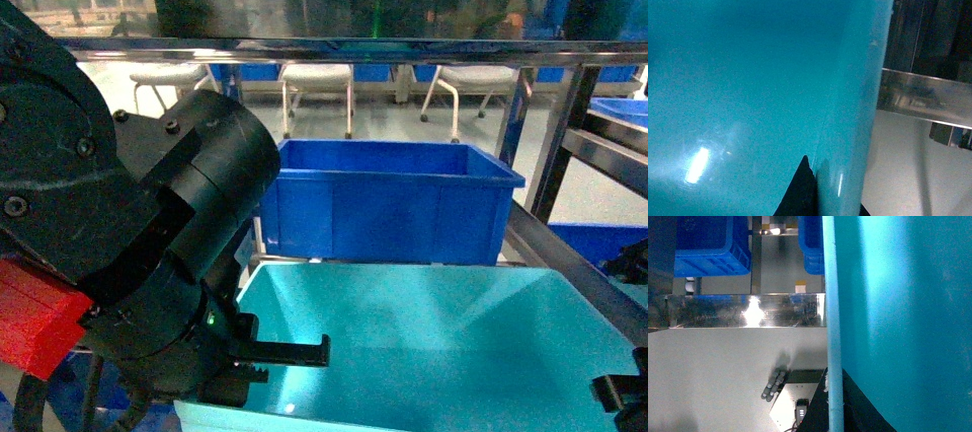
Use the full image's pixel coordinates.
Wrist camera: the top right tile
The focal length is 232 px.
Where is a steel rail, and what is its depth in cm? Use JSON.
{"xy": [927, 99], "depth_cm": 20.4}
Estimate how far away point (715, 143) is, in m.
0.169
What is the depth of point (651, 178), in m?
0.178
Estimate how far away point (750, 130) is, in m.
0.165
